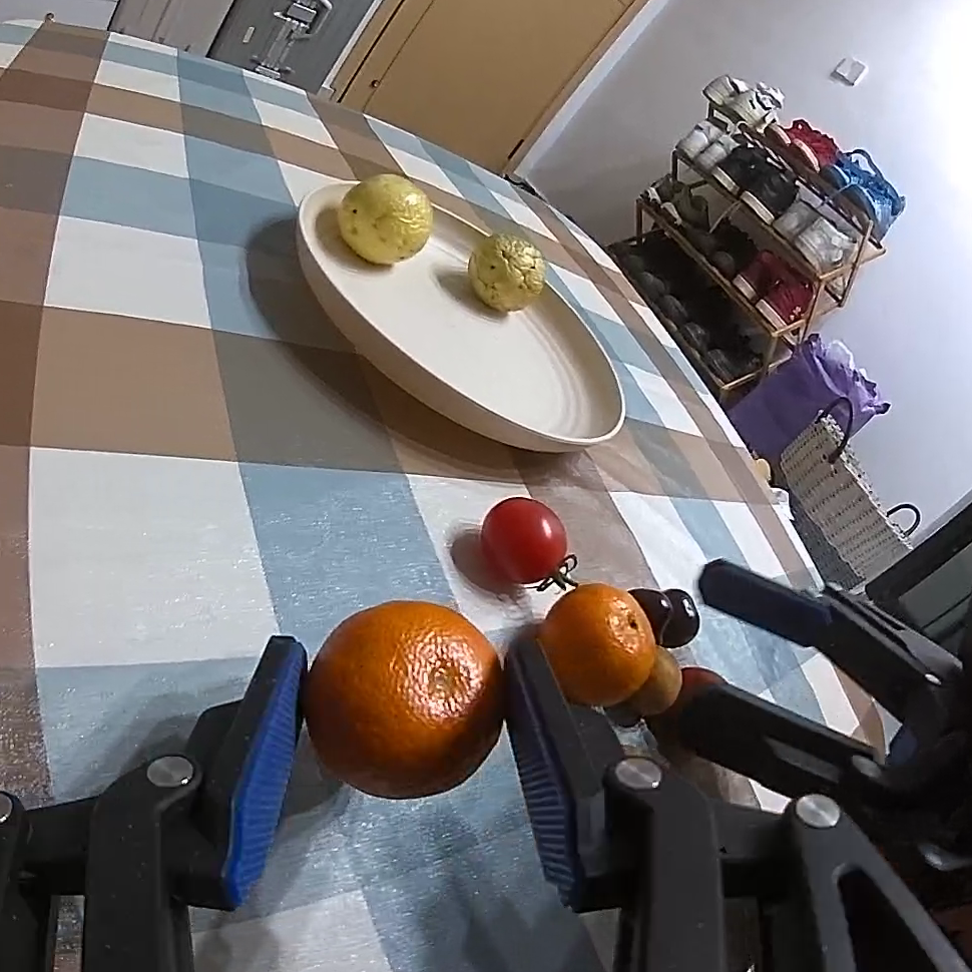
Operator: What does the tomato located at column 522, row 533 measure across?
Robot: approx. 3.4 cm
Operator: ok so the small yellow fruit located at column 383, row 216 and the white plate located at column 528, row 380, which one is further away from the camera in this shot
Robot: the white plate
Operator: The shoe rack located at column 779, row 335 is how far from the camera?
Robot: approx. 157.6 cm
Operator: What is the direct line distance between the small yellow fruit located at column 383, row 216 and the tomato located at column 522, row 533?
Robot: approx. 19.5 cm
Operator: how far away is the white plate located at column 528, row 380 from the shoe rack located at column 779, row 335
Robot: approx. 165.6 cm
